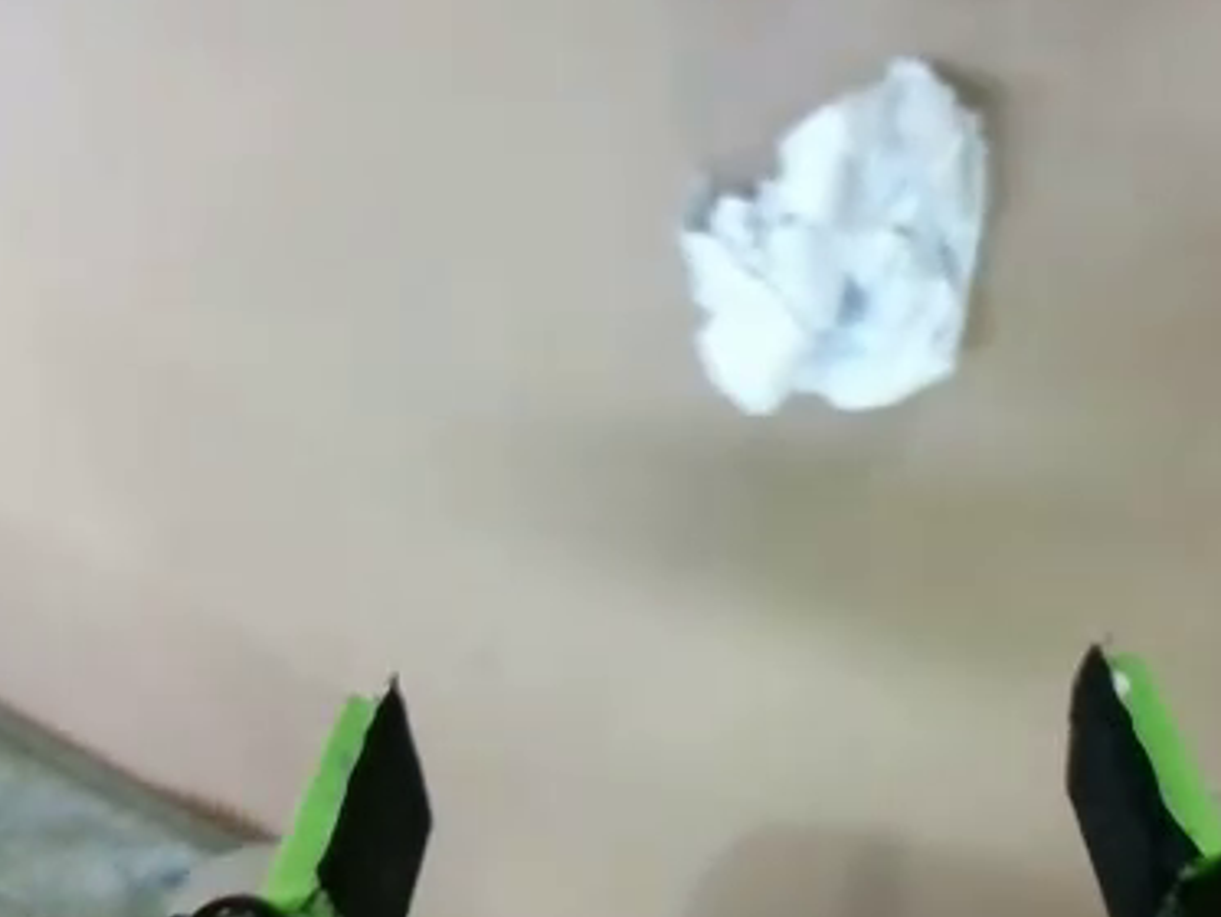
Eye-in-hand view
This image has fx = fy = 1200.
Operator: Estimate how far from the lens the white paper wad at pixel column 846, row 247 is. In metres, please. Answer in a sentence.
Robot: The camera sees the white paper wad at pixel column 846, row 247 at a depth of 0.199 m.
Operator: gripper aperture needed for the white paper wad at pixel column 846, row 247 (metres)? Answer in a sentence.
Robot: To fit around the white paper wad at pixel column 846, row 247, the fingers should spread 0.054 m.
